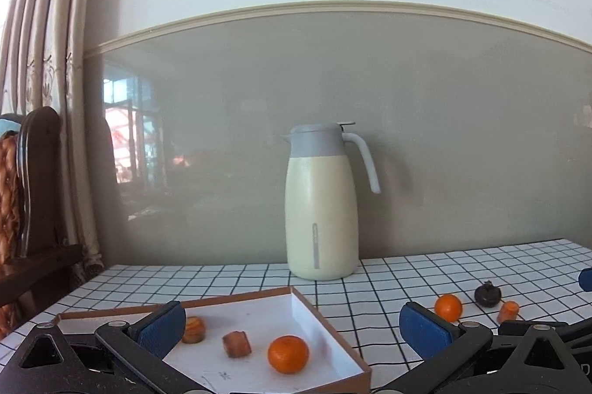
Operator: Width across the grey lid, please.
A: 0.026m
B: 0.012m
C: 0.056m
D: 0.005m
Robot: C
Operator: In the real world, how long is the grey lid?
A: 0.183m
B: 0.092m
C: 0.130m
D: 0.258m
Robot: B
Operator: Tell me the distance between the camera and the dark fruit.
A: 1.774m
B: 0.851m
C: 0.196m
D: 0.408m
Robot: D
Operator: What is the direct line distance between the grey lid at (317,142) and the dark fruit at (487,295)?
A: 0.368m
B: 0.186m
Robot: A
